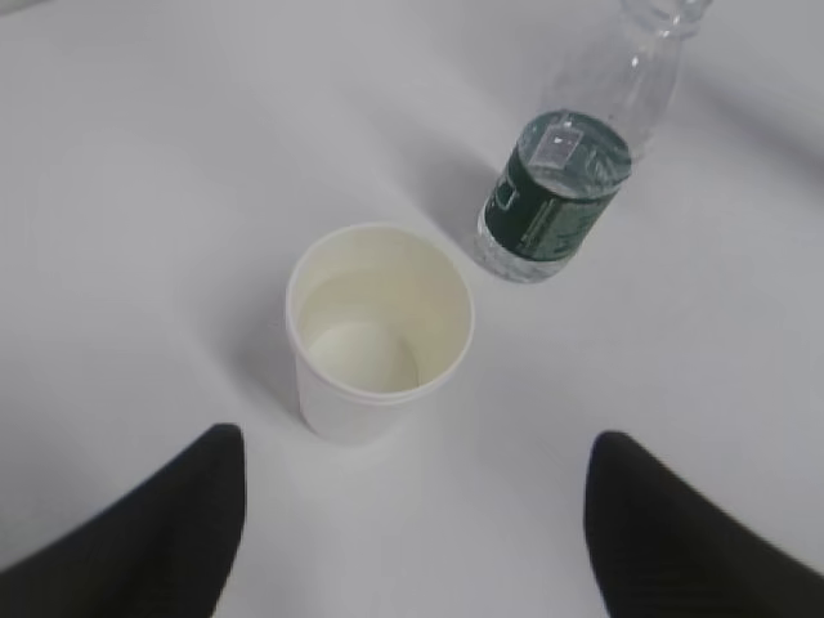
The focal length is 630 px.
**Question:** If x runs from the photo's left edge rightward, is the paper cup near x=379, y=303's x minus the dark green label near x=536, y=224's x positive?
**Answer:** no

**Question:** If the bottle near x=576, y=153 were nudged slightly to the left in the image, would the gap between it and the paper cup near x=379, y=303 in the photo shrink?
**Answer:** yes

